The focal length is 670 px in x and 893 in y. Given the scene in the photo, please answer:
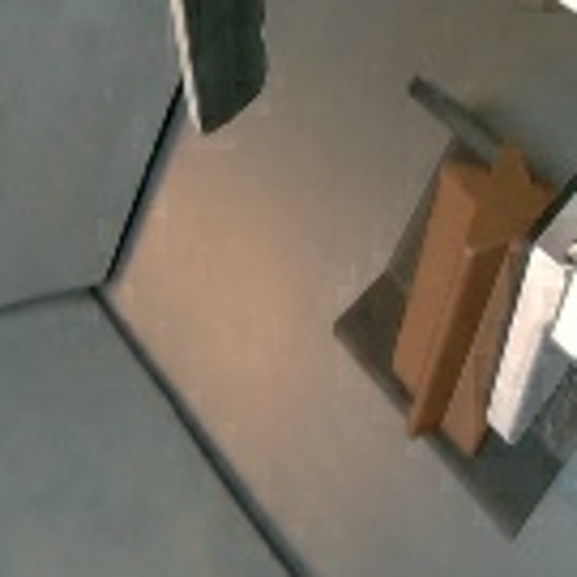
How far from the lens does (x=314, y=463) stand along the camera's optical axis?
399mm

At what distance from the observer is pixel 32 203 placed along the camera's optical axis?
0.461 meters

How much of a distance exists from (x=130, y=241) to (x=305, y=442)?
0.171 m

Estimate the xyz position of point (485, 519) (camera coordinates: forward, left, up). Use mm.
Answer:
(342, -104, -92)

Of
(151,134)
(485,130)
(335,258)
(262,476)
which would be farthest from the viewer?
(151,134)

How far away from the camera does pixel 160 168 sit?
18.12 inches

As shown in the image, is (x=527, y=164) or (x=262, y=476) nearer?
(x=527, y=164)

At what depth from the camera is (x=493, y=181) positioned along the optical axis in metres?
0.256

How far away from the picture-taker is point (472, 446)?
1.007ft

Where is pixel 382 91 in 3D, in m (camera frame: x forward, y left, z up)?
(0.371, -0.052, 0.081)

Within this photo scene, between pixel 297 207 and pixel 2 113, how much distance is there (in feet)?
0.646

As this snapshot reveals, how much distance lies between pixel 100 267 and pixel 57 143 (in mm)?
69

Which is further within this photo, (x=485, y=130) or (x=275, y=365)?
(x=275, y=365)

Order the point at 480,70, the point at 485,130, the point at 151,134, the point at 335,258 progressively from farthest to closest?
the point at 151,134 > the point at 335,258 > the point at 480,70 > the point at 485,130

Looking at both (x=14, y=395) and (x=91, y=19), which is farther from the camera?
(x=14, y=395)

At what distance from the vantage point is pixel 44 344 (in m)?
0.477

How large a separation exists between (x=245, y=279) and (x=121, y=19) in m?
0.141

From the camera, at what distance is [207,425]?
1.455 feet

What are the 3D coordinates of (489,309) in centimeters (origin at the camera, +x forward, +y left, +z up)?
(26.3, -8.1, -0.7)

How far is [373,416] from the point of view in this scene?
1.236 feet

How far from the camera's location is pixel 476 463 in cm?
31.3

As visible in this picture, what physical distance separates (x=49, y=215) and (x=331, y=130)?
0.204 meters

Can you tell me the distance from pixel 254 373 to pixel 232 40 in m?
0.280
